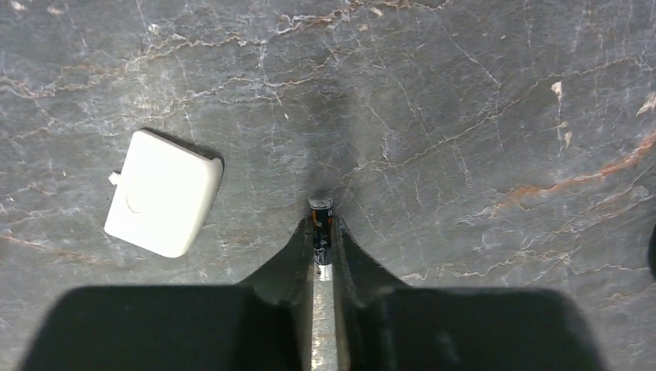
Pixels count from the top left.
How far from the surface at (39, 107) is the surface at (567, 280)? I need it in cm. 26.6 centimeters
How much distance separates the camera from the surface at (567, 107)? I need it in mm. 146 millimeters
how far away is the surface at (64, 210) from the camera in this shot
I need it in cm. 13.8 centimeters
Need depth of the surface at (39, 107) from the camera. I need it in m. 0.121 meters
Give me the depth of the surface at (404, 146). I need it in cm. 14.4 centimeters
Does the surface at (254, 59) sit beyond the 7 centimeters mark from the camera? Yes
